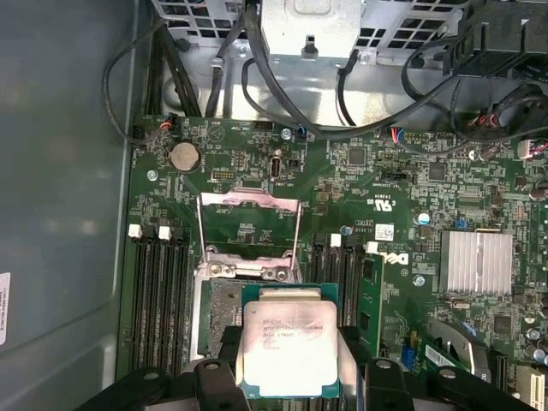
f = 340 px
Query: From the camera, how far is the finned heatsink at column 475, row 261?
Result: ~22.8 cm.
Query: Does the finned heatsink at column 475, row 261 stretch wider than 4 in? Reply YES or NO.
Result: NO.
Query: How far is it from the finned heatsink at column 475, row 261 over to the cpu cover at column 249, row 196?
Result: ~16.1 cm.
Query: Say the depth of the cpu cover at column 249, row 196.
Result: ~24.2 cm.
